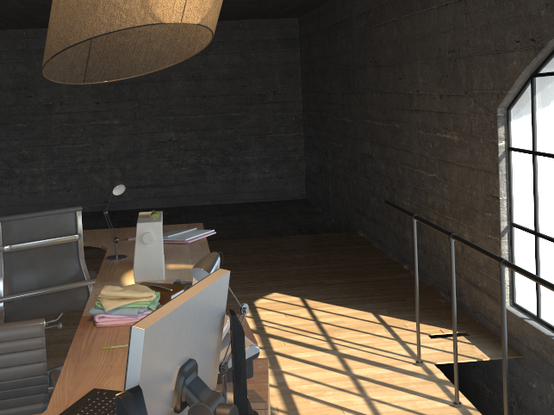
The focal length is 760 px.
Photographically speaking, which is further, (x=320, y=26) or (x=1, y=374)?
(x=320, y=26)

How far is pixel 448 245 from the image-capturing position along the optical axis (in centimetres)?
547

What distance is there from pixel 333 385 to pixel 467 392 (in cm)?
162

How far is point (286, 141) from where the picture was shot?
1087 centimetres

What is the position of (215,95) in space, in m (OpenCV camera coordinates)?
(-0.86, -1.59, 10.63)

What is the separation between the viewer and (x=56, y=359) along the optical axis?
4.60 meters

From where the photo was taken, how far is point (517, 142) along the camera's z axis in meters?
26.6

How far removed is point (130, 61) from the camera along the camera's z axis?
1901 millimetres

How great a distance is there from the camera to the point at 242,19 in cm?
1040

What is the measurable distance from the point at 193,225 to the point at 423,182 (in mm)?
2019

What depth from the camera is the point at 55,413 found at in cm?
205

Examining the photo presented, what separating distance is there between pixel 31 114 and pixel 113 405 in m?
8.94

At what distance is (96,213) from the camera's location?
10427mm

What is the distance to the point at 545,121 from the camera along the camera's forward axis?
25056mm

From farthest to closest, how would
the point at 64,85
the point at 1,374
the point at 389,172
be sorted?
the point at 64,85
the point at 389,172
the point at 1,374

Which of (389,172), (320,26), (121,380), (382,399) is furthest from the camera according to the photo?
(320,26)

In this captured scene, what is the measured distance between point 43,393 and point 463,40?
3.49 m

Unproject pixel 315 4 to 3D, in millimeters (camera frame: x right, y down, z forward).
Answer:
(469, -2426, 8954)

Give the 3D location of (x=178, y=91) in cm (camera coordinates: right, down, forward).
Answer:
(-138, -163, 1054)

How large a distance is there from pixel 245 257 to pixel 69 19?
5.67 m

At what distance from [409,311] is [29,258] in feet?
8.86

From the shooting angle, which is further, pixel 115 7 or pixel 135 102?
pixel 135 102

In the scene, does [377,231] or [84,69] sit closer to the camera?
[84,69]
